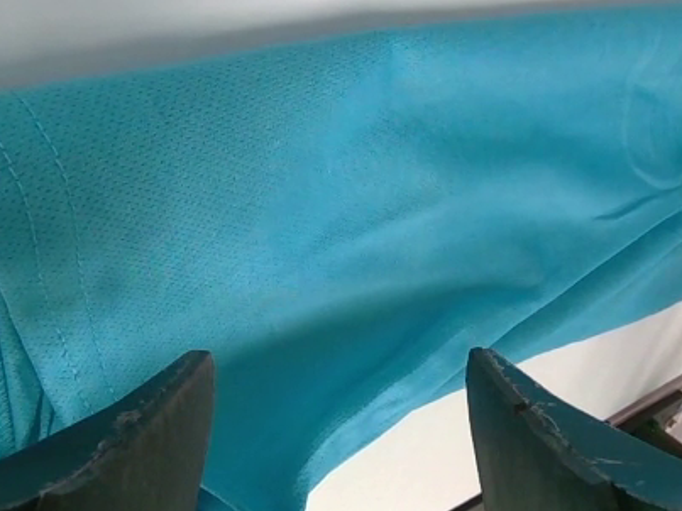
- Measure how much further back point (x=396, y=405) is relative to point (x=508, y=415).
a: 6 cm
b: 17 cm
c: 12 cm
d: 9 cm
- c
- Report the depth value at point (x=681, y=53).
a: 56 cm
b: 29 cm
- b
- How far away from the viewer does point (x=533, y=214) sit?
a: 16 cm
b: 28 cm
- b
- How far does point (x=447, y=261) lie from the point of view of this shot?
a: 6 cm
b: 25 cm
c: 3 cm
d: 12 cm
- b
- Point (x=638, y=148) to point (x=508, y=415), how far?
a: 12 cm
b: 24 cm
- b
